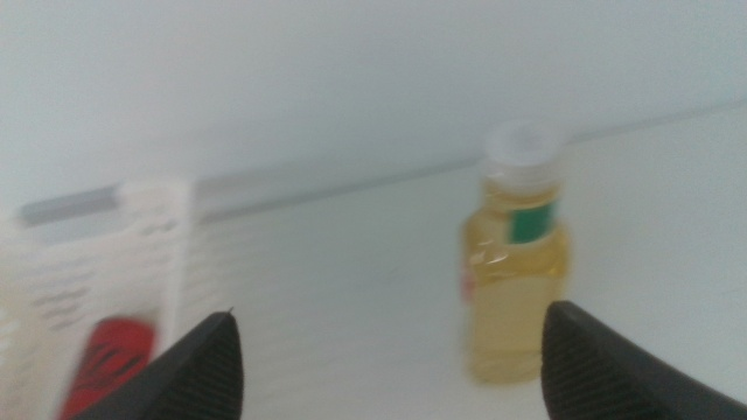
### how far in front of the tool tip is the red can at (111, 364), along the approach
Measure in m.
0.225

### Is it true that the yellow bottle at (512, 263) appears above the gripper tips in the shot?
yes

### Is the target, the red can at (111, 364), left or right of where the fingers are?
left

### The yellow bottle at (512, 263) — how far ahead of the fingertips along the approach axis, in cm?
17.4

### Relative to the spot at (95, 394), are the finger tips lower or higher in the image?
higher

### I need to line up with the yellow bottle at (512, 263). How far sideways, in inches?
right: 3.0

